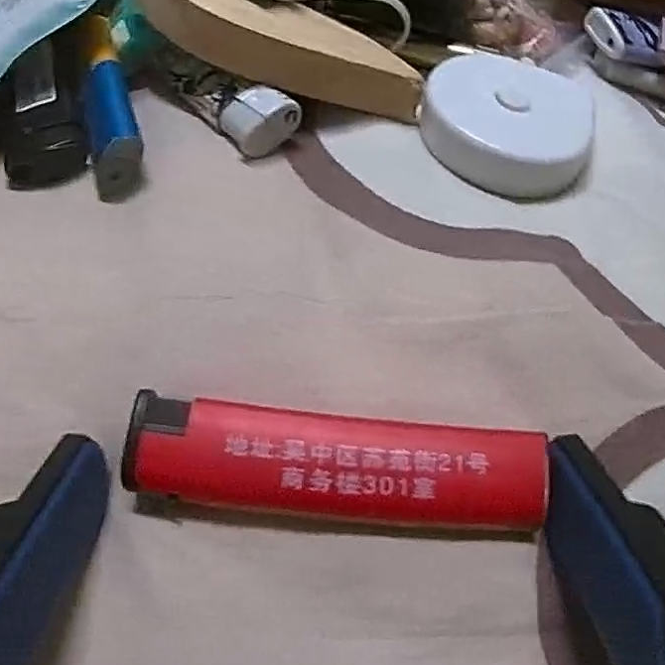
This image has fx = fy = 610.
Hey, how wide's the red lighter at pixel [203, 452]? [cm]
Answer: 1.8cm
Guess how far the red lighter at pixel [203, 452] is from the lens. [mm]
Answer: 100mm
